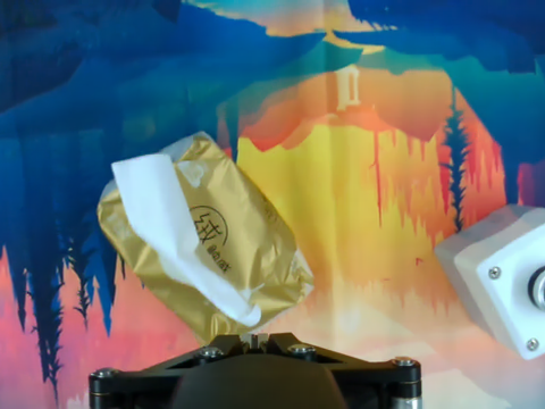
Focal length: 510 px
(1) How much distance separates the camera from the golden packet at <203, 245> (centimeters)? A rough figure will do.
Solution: The golden packet at <203, 245> sits about 32 centimeters away.
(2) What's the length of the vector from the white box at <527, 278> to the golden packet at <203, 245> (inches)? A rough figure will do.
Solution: I'd say 8 inches.
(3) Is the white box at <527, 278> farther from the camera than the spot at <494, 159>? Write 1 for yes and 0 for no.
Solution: 0
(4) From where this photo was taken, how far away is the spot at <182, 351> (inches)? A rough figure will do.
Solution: The depth is 15 inches.
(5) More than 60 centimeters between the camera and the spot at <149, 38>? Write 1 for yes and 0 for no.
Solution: 0
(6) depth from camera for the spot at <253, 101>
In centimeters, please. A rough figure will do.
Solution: Looks like 37 centimeters.
